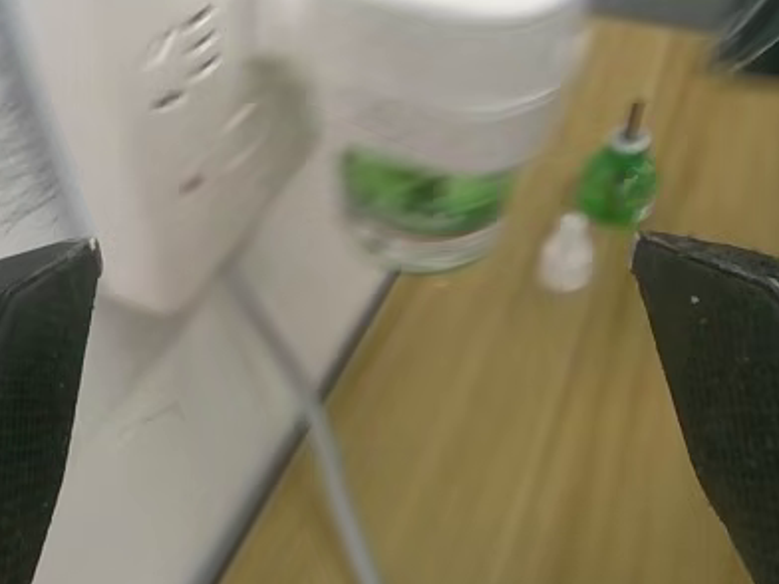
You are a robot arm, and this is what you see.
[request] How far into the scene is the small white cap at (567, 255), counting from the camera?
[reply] Looks like 0.419 meters.
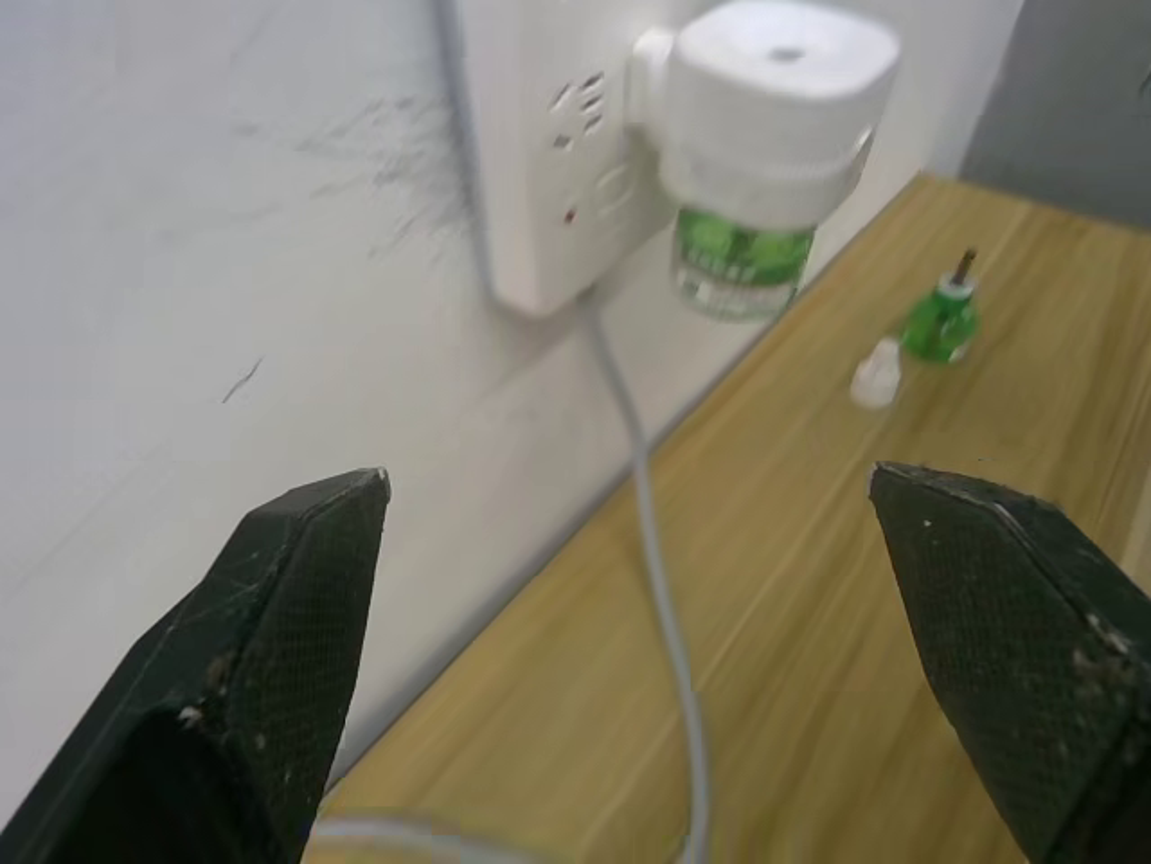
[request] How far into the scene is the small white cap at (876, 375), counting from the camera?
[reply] Looks like 0.441 meters.
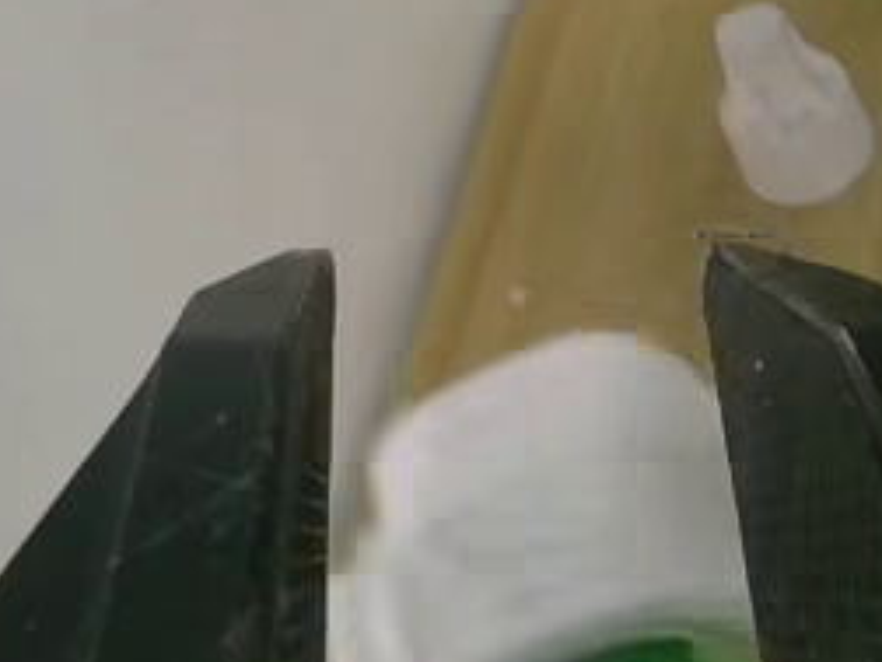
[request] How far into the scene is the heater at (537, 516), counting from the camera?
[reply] Looks like 0.216 meters.
